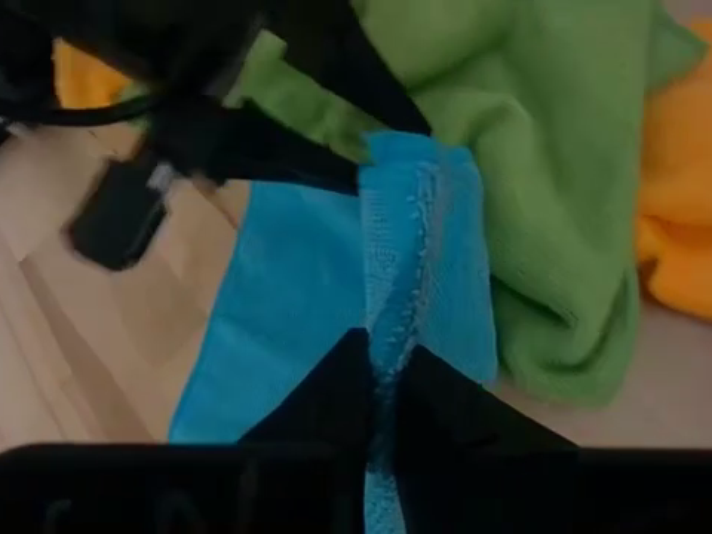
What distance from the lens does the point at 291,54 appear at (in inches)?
7.98

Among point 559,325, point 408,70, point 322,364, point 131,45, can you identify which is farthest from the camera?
point 408,70

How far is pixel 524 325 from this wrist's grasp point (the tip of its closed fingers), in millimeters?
105

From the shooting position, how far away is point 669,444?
19.4 centimetres

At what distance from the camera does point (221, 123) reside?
16.1 centimetres

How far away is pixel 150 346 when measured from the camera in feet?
0.93

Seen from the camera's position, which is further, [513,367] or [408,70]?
[408,70]

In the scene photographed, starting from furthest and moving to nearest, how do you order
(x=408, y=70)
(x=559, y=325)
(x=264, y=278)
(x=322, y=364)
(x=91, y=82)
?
(x=91, y=82), (x=264, y=278), (x=408, y=70), (x=559, y=325), (x=322, y=364)

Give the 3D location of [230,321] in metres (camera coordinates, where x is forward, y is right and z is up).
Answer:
(0.269, -0.071, -0.031)

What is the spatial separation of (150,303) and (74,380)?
0.07 meters

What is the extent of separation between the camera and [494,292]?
0.21 metres

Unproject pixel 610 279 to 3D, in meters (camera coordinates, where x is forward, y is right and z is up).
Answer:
(0.179, 0.093, -0.005)

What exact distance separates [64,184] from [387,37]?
0.27 m

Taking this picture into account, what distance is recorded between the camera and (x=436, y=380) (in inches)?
3.08

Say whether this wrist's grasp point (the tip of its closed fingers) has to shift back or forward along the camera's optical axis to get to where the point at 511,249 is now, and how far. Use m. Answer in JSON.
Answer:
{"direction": "forward", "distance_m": 0.084}

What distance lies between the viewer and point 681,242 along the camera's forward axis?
204 millimetres

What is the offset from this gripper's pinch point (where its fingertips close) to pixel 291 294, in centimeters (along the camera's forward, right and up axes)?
(15.2, -4.2, 0.5)

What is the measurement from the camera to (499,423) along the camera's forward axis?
0.210 feet

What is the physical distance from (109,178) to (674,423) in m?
0.23

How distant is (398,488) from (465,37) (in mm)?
212

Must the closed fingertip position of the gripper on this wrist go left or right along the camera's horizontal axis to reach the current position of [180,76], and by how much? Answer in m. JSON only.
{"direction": "left", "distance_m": 0.065}

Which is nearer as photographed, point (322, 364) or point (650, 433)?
point (322, 364)

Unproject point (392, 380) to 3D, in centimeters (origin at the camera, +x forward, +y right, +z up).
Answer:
(8.6, 0.6, -2.0)

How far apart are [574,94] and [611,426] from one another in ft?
0.47

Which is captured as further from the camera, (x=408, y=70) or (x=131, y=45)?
(x=408, y=70)

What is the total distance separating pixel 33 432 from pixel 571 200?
330 mm

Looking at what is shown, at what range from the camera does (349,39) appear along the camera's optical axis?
0.604ft
